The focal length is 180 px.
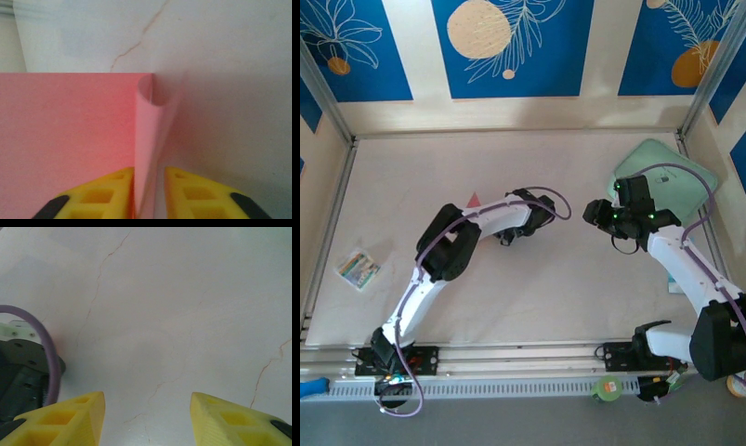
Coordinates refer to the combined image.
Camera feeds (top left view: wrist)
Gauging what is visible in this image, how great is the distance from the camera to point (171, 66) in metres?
0.100

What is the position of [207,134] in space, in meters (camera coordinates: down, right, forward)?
(0.013, 0.031, 0.090)

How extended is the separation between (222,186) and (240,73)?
0.151 feet

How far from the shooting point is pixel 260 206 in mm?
76

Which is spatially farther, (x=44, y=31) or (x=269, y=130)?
(x=44, y=31)

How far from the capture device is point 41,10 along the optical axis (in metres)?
0.279

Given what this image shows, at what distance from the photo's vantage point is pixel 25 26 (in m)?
0.396

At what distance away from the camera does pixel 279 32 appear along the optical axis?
61 mm

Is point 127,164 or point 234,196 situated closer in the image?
point 234,196

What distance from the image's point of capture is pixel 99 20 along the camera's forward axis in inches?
5.95

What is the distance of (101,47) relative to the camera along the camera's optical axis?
0.157m

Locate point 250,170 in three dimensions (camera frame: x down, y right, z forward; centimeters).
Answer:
(2.6, 4.5, 7.7)

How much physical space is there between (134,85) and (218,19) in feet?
0.180

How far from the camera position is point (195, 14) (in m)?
0.084

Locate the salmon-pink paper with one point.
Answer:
(68,132)

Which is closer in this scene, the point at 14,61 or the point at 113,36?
the point at 113,36
